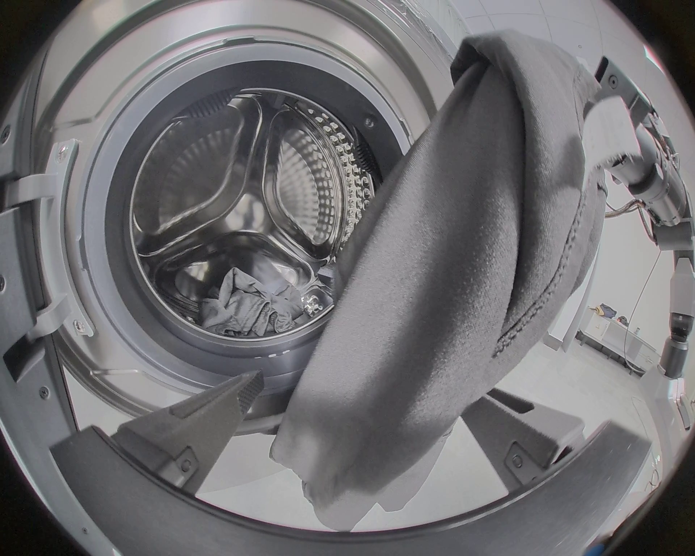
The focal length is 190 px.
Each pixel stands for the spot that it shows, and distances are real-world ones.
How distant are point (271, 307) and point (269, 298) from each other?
0.083 ft

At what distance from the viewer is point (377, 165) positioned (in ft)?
0.714

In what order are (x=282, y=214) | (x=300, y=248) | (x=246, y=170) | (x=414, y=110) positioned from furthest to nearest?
(x=300, y=248) → (x=282, y=214) → (x=246, y=170) → (x=414, y=110)

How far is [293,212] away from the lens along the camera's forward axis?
416 millimetres

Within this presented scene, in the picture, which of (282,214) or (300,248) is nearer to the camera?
(282,214)

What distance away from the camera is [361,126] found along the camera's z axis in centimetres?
16.9

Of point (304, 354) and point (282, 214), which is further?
point (282, 214)

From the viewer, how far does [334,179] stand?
0.459 metres

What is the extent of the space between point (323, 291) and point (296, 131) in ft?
1.323

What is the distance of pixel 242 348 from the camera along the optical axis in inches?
8.50

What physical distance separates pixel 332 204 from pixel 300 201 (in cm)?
9.6

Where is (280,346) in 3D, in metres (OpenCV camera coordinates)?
(-0.095, 0.097, 0.251)

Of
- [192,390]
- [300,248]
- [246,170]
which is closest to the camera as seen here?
[192,390]

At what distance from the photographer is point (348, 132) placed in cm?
20.2

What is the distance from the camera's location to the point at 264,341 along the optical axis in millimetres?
243

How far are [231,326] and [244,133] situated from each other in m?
0.372

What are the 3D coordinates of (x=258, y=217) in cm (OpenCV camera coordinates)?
(-18.5, -12.8, 36.2)

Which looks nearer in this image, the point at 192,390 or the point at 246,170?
the point at 192,390

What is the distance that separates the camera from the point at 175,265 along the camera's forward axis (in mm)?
305

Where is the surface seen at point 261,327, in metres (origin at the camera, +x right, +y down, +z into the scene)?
(-0.138, 0.079, 0.285)

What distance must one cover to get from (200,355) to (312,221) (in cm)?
39.5

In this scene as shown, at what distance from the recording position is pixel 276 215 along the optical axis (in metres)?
0.385

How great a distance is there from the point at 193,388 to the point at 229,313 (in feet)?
0.449
